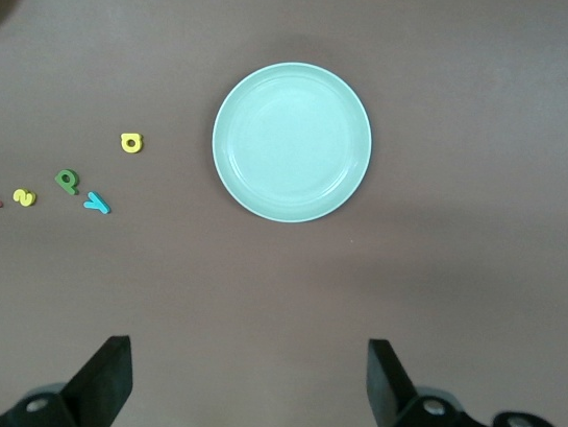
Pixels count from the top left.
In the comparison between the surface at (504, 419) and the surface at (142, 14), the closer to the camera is the surface at (504, 419).
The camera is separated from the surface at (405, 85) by 20 in.
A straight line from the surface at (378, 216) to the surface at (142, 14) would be 16 in long.
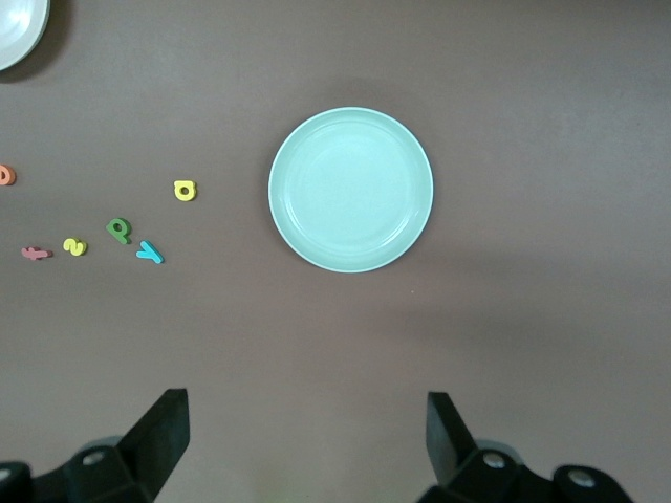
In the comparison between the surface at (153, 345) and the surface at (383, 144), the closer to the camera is the surface at (383, 144).
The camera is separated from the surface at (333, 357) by 22 in.
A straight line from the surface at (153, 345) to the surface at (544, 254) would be 22 in long.
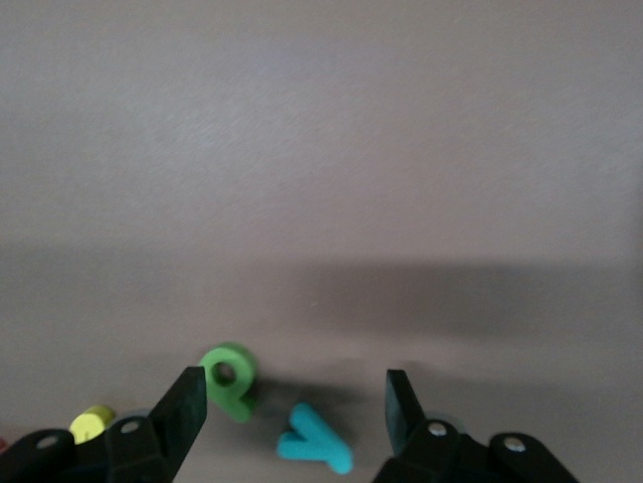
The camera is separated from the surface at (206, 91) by 6 in.
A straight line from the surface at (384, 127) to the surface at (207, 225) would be 3 in long.
